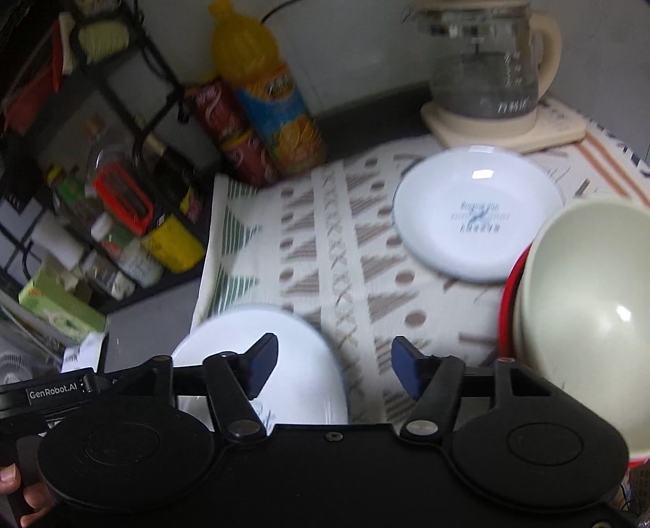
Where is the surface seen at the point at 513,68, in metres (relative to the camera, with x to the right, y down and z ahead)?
(0.190, -0.211, 0.225)

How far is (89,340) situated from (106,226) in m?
0.22

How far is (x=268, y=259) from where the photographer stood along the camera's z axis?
0.35 meters

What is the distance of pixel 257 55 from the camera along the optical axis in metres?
0.28

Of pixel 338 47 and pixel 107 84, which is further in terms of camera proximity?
pixel 338 47

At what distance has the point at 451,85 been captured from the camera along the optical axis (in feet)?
0.92

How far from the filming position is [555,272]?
14.9 cm

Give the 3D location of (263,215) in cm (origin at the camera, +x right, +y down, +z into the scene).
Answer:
(-9.6, -7.2, 40.5)

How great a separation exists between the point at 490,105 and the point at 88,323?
0.68 meters

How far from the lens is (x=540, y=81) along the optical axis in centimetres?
28.9

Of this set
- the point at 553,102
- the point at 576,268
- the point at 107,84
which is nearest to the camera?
the point at 576,268

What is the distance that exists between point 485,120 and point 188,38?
1.357 feet

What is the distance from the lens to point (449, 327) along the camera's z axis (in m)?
0.23

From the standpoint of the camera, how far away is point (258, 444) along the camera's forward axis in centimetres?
5.2

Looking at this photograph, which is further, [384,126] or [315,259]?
[384,126]

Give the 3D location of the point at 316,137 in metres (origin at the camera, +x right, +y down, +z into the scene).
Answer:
(-0.024, -0.186, 0.402)

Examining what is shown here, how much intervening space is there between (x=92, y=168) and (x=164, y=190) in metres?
0.10

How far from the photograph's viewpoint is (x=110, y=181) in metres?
0.27

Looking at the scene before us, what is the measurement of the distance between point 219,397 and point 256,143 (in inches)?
16.08

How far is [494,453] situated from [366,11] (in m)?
0.48

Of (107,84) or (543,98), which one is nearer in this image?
(107,84)

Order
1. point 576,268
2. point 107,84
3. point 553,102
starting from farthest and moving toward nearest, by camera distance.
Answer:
point 553,102
point 107,84
point 576,268

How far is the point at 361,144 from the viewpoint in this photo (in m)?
0.41
